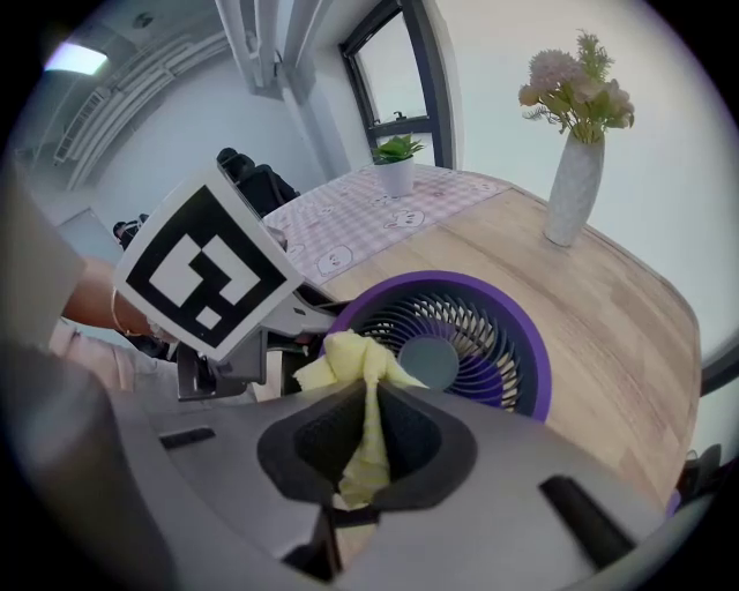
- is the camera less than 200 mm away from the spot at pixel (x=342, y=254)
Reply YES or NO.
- NO
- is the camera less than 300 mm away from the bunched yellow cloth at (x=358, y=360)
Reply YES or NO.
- YES
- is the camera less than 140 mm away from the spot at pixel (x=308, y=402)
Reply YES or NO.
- YES
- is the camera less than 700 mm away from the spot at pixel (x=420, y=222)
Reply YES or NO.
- YES
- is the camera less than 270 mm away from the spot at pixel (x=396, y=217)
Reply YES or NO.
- NO
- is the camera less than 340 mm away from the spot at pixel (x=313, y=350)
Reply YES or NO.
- YES
